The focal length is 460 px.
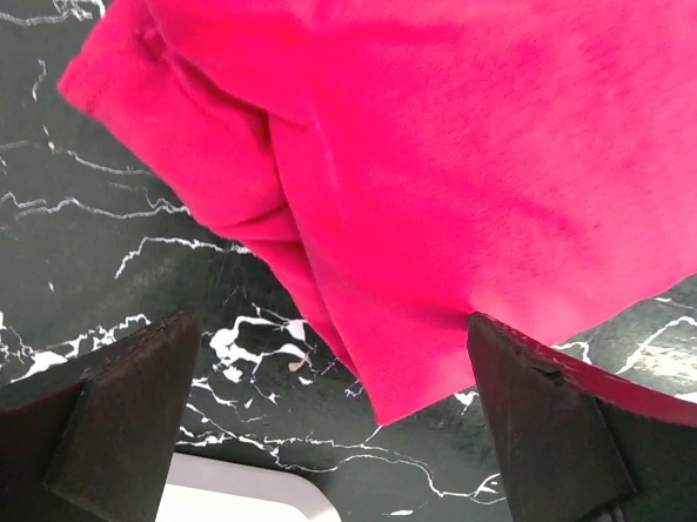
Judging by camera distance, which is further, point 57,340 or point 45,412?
point 57,340

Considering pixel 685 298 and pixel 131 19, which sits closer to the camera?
pixel 131 19

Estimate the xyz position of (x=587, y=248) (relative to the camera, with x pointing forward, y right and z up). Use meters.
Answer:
(0.153, 0.080, 0.004)

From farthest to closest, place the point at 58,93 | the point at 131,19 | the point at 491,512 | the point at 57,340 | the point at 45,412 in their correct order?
the point at 491,512
the point at 57,340
the point at 58,93
the point at 131,19
the point at 45,412

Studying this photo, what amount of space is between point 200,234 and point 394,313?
0.264 feet

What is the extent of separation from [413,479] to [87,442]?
169 millimetres

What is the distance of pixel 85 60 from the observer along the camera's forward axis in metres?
0.13

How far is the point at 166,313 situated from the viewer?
0.601 ft

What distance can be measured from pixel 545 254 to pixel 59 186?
0.17 m

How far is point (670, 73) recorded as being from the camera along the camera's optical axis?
0.14 metres

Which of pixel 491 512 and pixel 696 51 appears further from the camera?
pixel 491 512

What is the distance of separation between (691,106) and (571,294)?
67 mm

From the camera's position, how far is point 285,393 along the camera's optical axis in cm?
19.7

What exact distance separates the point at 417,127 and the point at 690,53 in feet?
0.27

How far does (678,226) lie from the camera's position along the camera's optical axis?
0.15m

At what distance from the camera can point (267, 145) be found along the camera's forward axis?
0.13 m

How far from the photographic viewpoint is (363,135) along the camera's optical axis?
132 millimetres

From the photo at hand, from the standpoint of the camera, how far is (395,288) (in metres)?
0.15

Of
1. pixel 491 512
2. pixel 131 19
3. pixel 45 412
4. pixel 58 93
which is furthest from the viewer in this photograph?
pixel 491 512

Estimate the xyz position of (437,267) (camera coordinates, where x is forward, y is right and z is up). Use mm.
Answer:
(148, 29, -2)

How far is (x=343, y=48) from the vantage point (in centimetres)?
12.1

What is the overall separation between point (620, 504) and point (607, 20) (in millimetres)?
123

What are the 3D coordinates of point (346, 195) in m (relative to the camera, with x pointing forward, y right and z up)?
(0.137, -0.001, 0.019)
